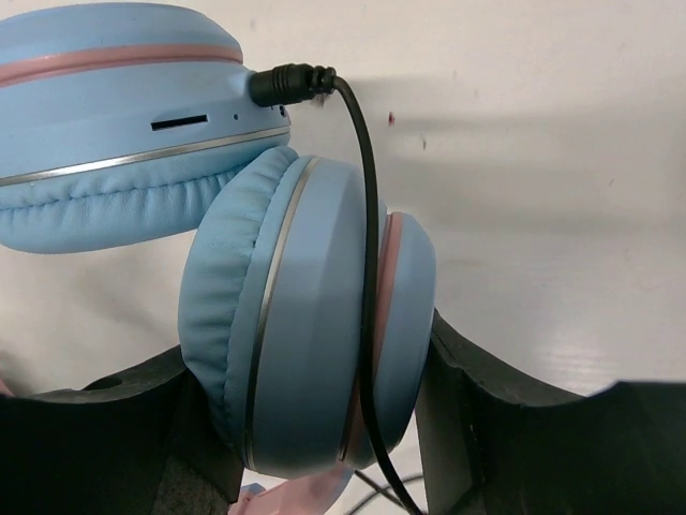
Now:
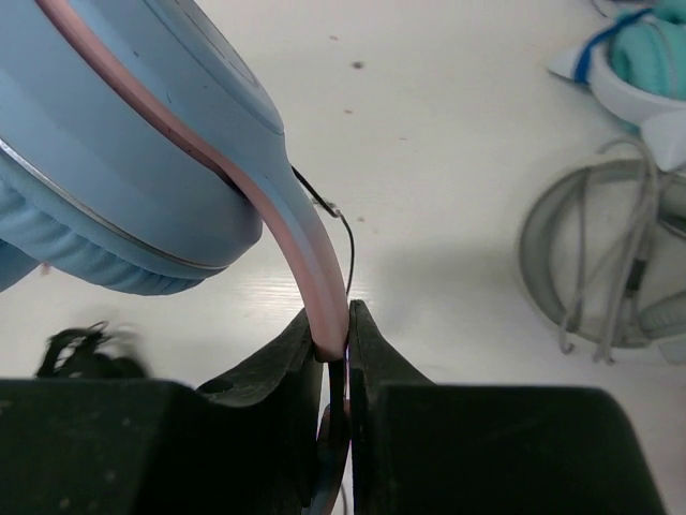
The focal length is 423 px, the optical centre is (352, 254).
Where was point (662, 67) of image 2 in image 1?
out of view
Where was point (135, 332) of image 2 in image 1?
[0, 350]
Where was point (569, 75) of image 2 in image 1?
out of view
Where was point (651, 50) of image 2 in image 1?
out of view
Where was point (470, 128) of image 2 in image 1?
out of view
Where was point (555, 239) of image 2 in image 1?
out of view
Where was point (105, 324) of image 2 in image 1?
out of view
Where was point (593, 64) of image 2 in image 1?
out of view
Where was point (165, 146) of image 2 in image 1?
moved
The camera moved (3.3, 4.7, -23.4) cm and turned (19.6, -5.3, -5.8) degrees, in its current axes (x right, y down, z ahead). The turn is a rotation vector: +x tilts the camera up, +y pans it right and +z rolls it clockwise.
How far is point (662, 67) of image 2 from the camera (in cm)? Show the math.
In image 1: out of view, so can't triangulate
Depth: about 31.8 cm
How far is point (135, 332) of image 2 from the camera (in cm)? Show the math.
In image 1: (0, 350)
Lens distortion: small
Corrected for the turn = (0, 350) rotated by (-19.6, 5.3, 5.8) degrees = (7, 468)
Disparity in y = 468 - 332 = 136 px
Pixels from centre = 468 - 254 = 214 px
Depth = (focal length * move down - pixels from centre * move ahead) / disparity = (423 * 4.7 - 214 * (-23.4)) / 136 = (1988.1 - (-5007.6)) / 136 = 6995.7 / 136 = 51.4 cm
